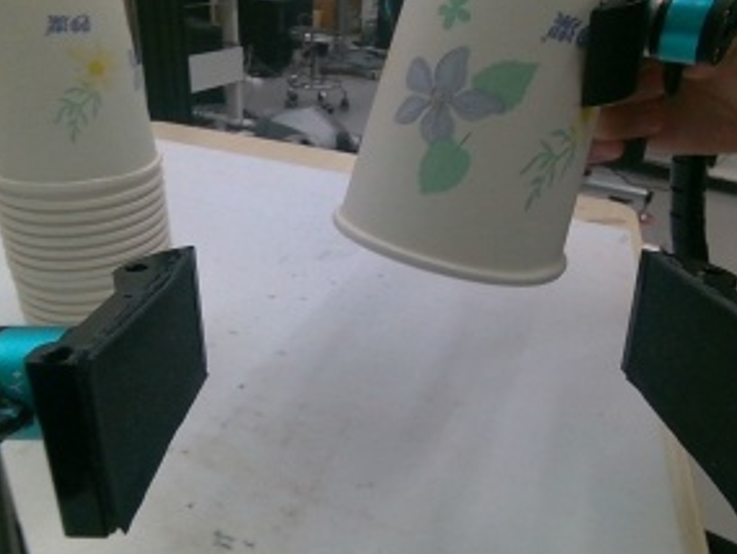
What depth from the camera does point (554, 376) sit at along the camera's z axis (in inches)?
11.84

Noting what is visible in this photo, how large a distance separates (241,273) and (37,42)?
19.2cm

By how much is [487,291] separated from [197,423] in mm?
206

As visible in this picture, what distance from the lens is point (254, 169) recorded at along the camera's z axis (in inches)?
21.44

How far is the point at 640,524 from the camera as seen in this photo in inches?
8.85

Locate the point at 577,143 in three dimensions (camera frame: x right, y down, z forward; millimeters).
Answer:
(52, -33, 140)

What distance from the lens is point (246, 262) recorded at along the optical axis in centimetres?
38.2

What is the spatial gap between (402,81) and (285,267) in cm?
25.3

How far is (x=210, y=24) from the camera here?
2.63m

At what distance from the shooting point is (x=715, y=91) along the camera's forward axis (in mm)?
229

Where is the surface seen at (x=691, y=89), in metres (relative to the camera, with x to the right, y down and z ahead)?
(0.134, -0.078, 0.231)

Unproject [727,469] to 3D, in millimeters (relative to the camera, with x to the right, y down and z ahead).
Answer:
(50, 27, 78)

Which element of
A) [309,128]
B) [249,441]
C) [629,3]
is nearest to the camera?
[629,3]

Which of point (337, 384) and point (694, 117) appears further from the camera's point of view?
point (337, 384)

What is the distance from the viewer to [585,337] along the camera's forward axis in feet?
1.10

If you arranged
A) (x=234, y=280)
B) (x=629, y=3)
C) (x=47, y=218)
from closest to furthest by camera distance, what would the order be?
(x=629, y=3)
(x=47, y=218)
(x=234, y=280)

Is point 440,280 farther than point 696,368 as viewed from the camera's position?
Yes

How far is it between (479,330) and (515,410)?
0.07m

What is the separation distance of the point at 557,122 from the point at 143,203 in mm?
183

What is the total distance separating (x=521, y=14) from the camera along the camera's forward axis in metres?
0.12

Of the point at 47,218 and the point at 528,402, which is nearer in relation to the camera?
the point at 47,218

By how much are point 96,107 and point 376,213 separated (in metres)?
0.14

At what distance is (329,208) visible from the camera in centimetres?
47.4
